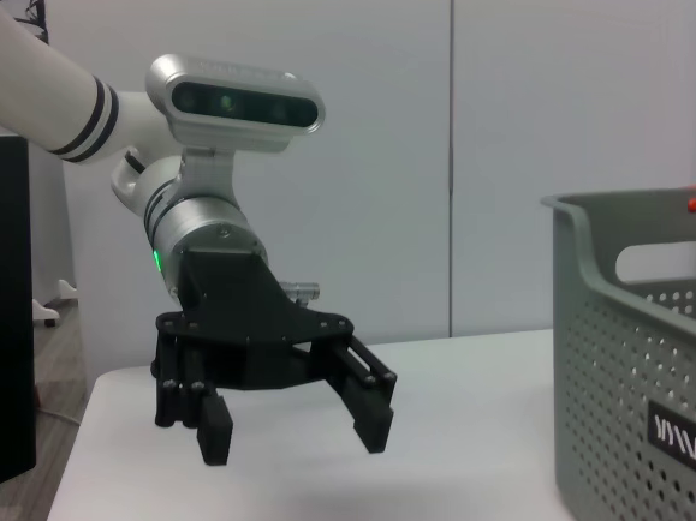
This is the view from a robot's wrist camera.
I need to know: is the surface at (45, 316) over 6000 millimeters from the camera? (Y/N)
N

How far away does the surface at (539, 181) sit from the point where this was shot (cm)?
That's 82.6 centimeters.

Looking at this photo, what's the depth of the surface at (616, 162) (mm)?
The surface at (616, 162) sits about 836 millimeters away.

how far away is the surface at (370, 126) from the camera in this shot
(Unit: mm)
Close to 780 millimeters.

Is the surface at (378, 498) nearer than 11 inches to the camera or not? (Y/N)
N

